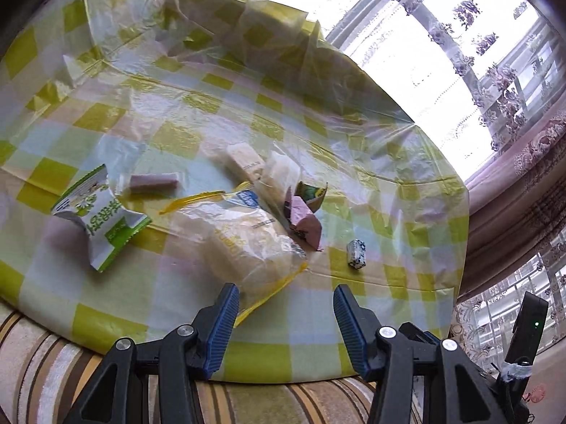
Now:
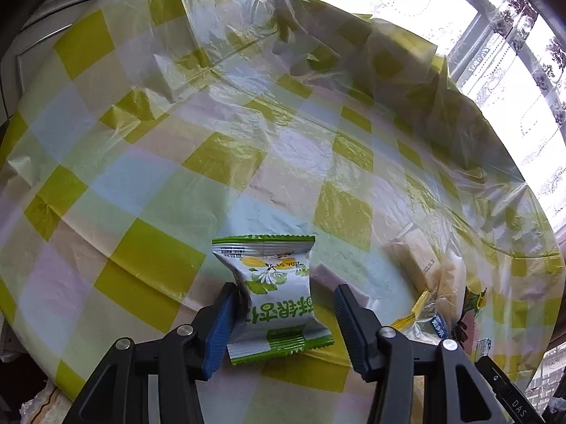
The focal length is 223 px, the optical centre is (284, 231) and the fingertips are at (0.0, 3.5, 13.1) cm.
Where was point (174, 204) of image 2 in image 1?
[65, 146]
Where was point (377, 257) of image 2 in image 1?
[202, 163]
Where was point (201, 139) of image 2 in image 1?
[86, 109]
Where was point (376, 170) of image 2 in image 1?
[220, 112]
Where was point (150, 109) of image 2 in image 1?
[57, 95]
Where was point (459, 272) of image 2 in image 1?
[281, 166]
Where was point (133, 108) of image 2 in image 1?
[47, 95]
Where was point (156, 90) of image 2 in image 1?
[62, 81]
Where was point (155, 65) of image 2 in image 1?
[63, 63]
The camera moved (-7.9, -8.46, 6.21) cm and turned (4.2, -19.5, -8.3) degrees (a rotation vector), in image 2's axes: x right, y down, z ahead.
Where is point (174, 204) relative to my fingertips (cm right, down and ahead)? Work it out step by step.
Match in image 1: (65, 146)
Lens distortion: too large to triangulate
Depth by eye ≈ 14.0 cm
Right of the camera ≈ -7.7 cm
Down from the camera ≈ -1.8 cm
Offset = (right, down, depth) - fingertips = (-7.7, -1.8, 14.0) - (0.0, 3.5, 13.1) = (-7.7, -5.3, 0.9) cm
Is that point where the fingertips would close? no
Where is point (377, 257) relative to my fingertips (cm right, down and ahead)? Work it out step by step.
Match in image 1: (202, 163)
Lens distortion: too large to triangulate
Depth by eye ≈ 17.7 cm
Right of the camera ≈ 7.9 cm
Down from the camera ≈ 2.2 cm
Offset = (right, down, depth) - fingertips = (7.9, 2.2, 17.7) - (0.0, 3.5, 13.1) = (7.9, -1.3, 4.6) cm
Is that point where the fingertips would close? no
